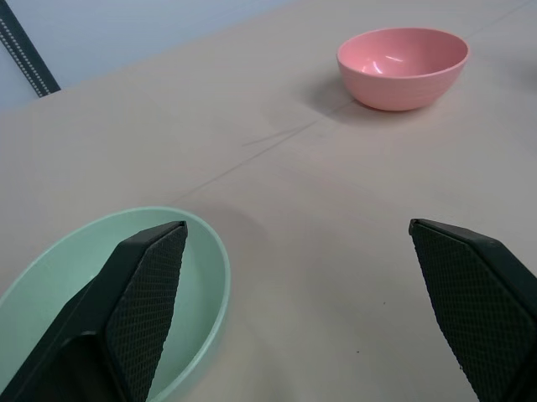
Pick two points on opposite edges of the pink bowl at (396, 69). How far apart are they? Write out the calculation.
True size ~ 12.0 cm
Opposite edges: (340, 69), (461, 69)
Apparent size = 461 - 340 = 121 px
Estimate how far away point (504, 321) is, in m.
0.062
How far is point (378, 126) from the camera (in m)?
0.359
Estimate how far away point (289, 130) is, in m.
0.381
